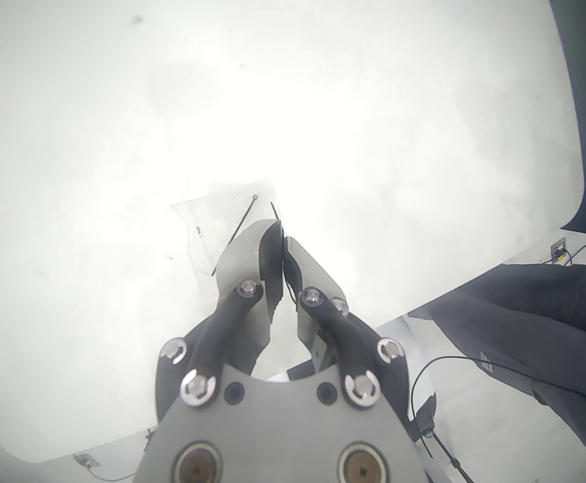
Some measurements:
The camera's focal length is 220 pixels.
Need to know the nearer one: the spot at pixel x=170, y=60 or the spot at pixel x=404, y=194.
spot at pixel x=170, y=60
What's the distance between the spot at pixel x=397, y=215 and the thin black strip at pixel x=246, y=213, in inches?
7.0
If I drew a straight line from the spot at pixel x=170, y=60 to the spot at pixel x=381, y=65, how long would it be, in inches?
8.5
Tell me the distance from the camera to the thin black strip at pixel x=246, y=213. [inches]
9.4
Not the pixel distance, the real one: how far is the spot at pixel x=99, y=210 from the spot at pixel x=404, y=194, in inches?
13.5
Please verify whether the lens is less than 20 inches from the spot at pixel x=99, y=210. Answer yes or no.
Yes
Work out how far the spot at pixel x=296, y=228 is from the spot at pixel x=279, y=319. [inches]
4.6
